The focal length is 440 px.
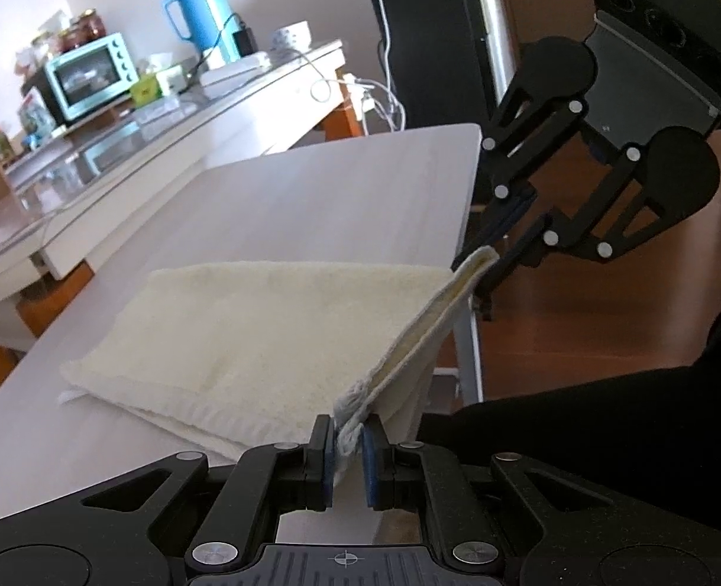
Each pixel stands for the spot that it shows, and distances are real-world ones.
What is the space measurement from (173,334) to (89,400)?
0.08m

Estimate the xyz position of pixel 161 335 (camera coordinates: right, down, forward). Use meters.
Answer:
(-0.139, 0.028, 0.285)

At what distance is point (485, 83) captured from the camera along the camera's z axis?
42.67 inches

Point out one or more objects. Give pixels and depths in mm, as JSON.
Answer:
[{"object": "bench", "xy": [332, 194], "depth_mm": 402}, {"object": "cream towel", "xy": [249, 336], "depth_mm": 259}, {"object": "wooden floor", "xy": [610, 295], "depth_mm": 1135}, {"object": "blue flask", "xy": [202, 5], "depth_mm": 897}, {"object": "small teal oven", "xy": [93, 76], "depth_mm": 1485}]

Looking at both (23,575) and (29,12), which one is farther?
(29,12)

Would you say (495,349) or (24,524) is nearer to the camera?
(24,524)

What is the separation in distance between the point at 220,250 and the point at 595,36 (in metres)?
0.33

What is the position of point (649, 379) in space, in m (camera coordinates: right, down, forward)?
(0.247, 0.070, 0.312)

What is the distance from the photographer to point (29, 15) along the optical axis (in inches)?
51.31

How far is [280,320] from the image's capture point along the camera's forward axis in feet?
0.87

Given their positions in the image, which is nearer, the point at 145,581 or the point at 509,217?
the point at 145,581

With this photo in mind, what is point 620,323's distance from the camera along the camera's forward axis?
3.422 ft

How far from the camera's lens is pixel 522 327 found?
3.705 ft

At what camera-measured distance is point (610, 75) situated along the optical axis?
0.18 meters

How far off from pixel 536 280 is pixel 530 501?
128.3cm

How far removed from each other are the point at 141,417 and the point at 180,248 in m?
0.22

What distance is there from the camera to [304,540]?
15.3 cm

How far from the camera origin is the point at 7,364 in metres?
0.80
